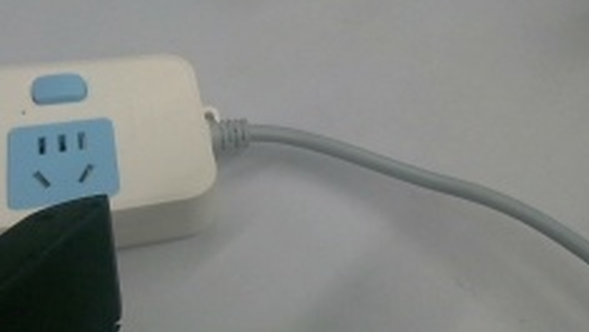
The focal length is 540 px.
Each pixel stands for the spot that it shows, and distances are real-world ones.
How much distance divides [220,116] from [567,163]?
0.555 ft

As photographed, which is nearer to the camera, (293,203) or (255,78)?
(293,203)

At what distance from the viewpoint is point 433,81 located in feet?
0.917

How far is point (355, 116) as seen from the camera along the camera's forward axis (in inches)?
10.20

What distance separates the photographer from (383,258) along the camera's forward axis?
21.6 centimetres

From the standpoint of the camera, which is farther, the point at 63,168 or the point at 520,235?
the point at 520,235

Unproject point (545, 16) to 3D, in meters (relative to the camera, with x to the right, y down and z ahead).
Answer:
(0.154, -0.092, 0.325)

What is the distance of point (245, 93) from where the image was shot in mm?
259

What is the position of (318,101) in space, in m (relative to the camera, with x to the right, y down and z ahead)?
(0.012, -0.031, 0.262)

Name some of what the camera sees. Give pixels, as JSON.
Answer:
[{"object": "grey cable", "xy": [450, 190]}]

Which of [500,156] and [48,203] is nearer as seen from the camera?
[48,203]

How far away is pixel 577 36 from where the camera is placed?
0.318 meters

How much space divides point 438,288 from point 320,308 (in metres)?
0.048

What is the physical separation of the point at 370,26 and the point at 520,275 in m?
0.155

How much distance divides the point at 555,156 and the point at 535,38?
8.7cm

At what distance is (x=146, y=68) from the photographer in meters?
0.221

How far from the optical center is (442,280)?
0.700ft

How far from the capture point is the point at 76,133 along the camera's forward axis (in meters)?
0.198
